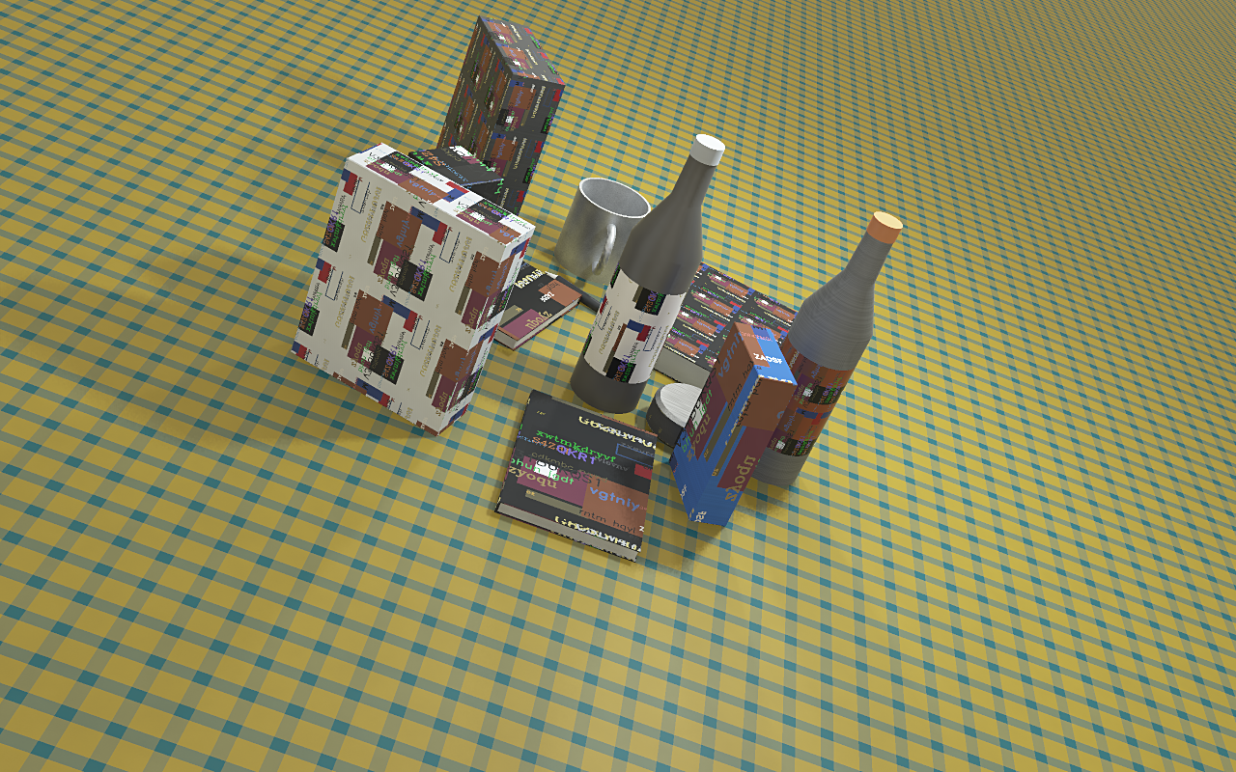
Prompt: Estimate how far the bottle at <827, 351> lies from the book at <579, 476> in the physical scene.
a. 0.14 m
b. 0.52 m
c. 0.27 m
d. 0.99 m
Response: c

Prompt: What is the Euclidean distance between the mug at <599, 228> and the spot at <465, 299>?
a. 0.10 m
b. 0.20 m
c. 0.43 m
d. 0.91 m
Response: c

Prompt: How far apart, point to point, are the spot at <1049, 363> and the spot at <354, 141>?
a. 0.98 m
b. 1.48 m
c. 2.24 m
Response: a

Prompt: So how far away from us is the mug at <599, 228> in this picture?
a. 1.71 m
b. 6.60 m
c. 4.20 m
d. 2.68 m
Response: a

